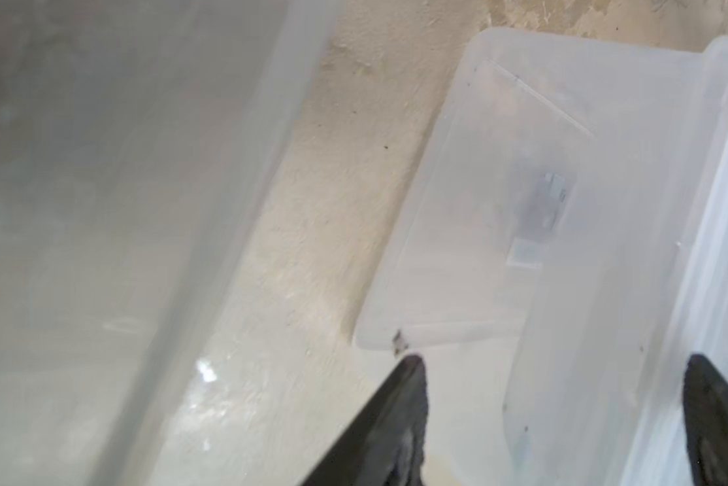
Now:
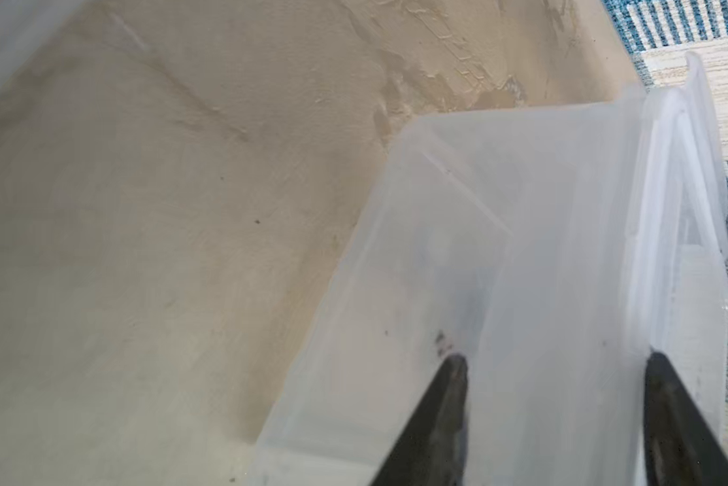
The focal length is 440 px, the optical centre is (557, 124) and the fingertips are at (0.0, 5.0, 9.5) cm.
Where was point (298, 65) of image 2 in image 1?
out of view
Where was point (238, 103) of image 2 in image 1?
[362, 37]
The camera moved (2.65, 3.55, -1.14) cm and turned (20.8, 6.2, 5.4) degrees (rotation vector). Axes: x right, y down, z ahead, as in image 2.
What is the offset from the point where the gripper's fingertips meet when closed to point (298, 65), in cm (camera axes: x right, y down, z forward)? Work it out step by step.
Match in image 1: out of view, so can't triangulate
Estimated depth ≈ 15.5 cm
Right of the camera ≈ -9.1 cm
Down from the camera ≈ -1.9 cm
Offset = (right, down, depth) - fingertips = (-9.1, -1.9, 15.5) - (0.0, 5.0, 9.5) = (-9.1, -6.9, 6.0) cm
Would the fingertips close on that exact spot? no
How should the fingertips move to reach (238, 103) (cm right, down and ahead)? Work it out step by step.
Match in image 1: (362, 37)
Lens distortion: small
Corrected for the turn = (362, 37) rotated by (-20.8, -6.2, -5.4) degrees = (301, 221)
Disparity in y = 221 - 103 = 118 px
Pixels from centre = 221 - 124 = 97 px
Depth = (focal length · move down - pixels from centre · move ahead) / disparity = (440 · 3.55 - 97 · (-1.14)) / 118 = (1562 - (-110.58)) / 118 = 1672.58 / 118 = 14.2 cm
Right of the camera = (x - centre x) · depth / focal length = (238 - 557) · 14.2 / 440 = -10.3 cm
Down from the camera = (y - centre y) · depth / focal length = (103 - 124) · 14.2 / 440 = -0.7 cm
Offset = (right, down, depth) - fingertips = (-10.3, -0.7, 14.2) - (0.0, 5.0, 9.5) = (-10.3, -5.7, 4.7) cm
Would the fingertips close on that exact spot? no
